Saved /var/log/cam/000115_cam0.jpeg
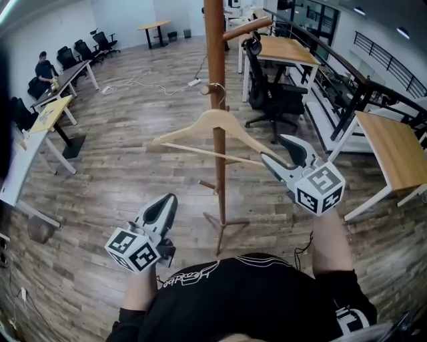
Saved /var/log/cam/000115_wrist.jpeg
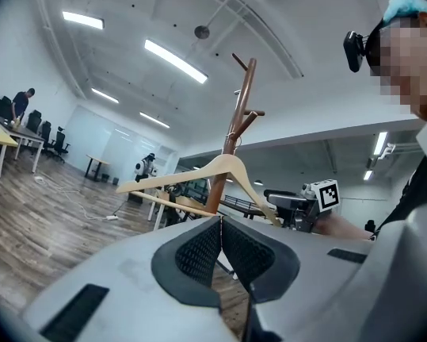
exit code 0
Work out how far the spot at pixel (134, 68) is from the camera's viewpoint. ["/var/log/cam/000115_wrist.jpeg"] 253 centimeters.
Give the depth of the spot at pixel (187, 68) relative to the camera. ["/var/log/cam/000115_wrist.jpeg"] 152 centimeters.
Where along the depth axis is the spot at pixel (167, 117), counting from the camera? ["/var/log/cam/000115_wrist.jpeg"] 512 centimeters.
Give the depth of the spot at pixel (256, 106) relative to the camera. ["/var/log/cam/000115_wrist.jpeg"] 230 centimeters.
